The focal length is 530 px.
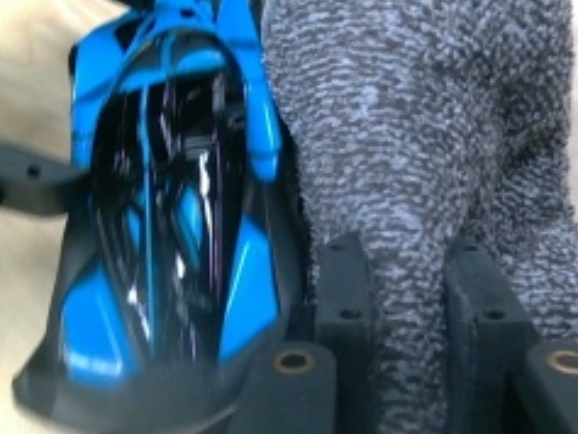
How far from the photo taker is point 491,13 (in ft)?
0.309

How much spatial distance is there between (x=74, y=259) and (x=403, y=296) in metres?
0.090

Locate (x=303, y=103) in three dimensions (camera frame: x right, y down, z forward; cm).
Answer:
(0.3, -2.1, 10.1)

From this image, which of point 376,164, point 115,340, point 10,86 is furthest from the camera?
point 10,86

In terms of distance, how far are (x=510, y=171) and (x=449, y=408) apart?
2.24 inches

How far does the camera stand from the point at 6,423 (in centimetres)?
15.8

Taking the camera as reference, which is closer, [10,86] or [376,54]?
[376,54]

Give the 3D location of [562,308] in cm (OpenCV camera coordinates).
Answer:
(4.9, 1.6, 8.9)

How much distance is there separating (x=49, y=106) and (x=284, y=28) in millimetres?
140

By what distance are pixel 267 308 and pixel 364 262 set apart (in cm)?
3.9

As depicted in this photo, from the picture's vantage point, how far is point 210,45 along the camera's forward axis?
0.536 ft

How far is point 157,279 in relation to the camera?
126mm

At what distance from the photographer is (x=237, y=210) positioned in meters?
0.129

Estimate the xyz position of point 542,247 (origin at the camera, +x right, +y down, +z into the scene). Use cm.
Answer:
(5.1, 0.6, 10.2)

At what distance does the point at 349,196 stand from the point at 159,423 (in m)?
0.060

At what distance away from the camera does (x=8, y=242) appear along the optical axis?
189mm

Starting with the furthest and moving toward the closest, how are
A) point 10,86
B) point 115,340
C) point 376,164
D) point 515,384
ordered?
1. point 10,86
2. point 115,340
3. point 376,164
4. point 515,384

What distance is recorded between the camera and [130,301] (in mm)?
126

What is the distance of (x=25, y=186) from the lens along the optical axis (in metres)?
0.130

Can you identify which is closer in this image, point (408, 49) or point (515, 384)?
point (515, 384)

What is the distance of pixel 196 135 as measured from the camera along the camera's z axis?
138 mm

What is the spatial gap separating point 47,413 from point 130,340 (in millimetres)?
21
